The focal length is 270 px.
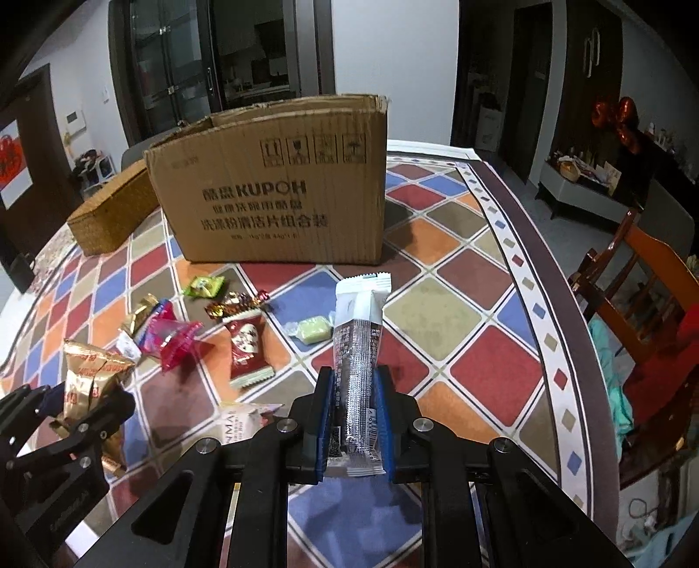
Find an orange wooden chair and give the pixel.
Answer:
[642, 280]

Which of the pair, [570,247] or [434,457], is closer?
[434,457]

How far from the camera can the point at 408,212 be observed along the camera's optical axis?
335mm

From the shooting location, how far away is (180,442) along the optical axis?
0.152 meters

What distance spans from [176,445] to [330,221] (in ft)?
0.735

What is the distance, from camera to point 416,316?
22.5 centimetres

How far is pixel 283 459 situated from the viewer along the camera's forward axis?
0.062m

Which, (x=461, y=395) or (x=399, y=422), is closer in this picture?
(x=399, y=422)

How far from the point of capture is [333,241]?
0.797ft

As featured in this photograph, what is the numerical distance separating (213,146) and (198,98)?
3371 millimetres

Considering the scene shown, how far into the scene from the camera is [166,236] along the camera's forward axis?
0.337m

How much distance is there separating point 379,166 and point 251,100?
3618 mm

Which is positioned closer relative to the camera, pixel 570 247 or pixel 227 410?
pixel 227 410

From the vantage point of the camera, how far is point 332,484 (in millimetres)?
140

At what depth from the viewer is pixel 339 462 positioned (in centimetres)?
9.3

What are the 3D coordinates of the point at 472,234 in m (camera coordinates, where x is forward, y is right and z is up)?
(0.302, 0.146, 0.081)

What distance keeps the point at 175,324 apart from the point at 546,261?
399 mm

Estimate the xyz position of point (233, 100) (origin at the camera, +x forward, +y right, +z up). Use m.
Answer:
(2.494, -1.541, 2.571)
